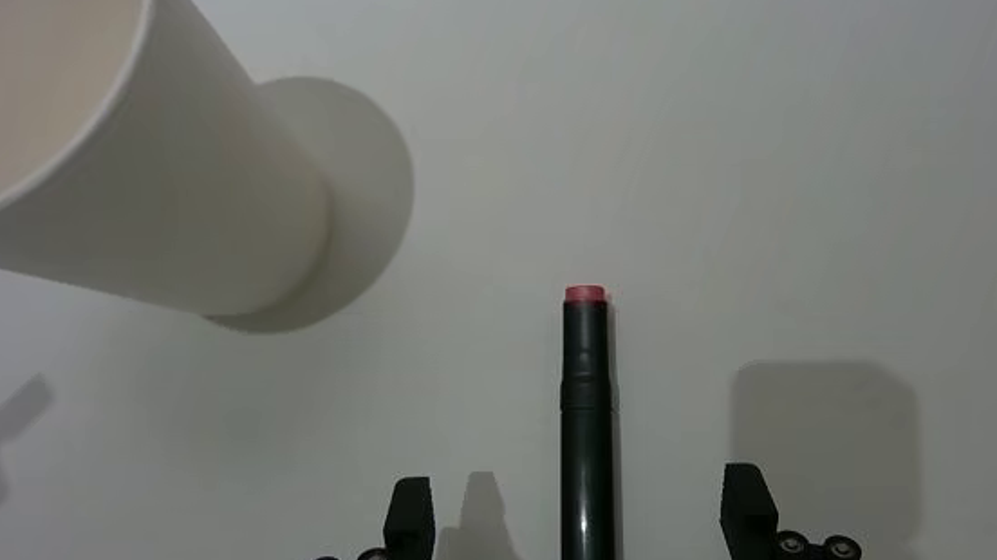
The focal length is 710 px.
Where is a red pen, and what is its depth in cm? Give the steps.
Location: (584, 394)
Edges: (560, 461), (614, 461)
Span in the image = 614 - 560 = 54 px
Real span ≈ 1.5 cm
Distance from the camera = focal length * real span / span in the image = 710 * 1.5 / 54 = 19.7 cm
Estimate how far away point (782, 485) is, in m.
0.207
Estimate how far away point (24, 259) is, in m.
0.144
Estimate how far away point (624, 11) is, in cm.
25.2
